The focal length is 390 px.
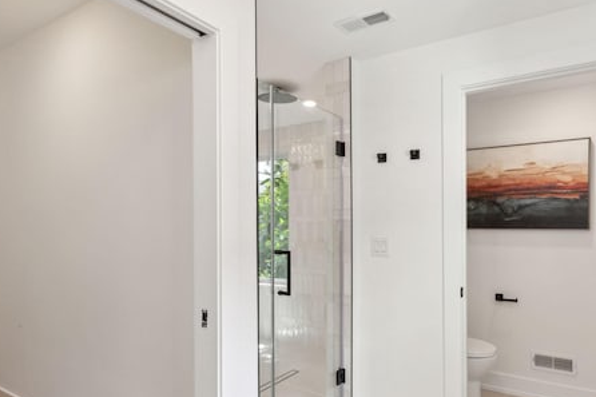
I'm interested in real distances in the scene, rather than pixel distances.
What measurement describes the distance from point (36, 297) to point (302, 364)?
5.43 ft

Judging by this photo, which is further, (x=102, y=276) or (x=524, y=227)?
(x=524, y=227)

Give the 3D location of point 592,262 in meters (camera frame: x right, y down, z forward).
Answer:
(2.09, 0.45, 2.52)

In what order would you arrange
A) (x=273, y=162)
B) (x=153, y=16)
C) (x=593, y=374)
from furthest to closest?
(x=593, y=374) > (x=273, y=162) > (x=153, y=16)

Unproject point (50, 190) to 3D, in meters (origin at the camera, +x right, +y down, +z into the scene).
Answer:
(-1.41, -0.03, 2.46)

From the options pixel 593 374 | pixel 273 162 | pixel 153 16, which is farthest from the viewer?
pixel 593 374

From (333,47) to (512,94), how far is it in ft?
5.02

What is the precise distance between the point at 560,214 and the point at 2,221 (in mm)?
3863

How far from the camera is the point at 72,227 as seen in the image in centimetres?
231

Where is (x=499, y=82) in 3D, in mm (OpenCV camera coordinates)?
(1080, -619, 2027)

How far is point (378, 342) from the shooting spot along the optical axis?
2372mm

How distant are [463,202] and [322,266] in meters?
0.91

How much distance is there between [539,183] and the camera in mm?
2740

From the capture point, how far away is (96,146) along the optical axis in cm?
220

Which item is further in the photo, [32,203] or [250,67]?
[32,203]

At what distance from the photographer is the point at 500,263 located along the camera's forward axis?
2902 millimetres

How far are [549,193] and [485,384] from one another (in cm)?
158

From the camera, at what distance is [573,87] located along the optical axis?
8.78 feet

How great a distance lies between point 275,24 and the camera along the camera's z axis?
217cm

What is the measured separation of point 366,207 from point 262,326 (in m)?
0.99

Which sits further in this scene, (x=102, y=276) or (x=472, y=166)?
(x=472, y=166)

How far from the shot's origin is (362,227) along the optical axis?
97.7 inches

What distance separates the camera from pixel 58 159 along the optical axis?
7.92 feet
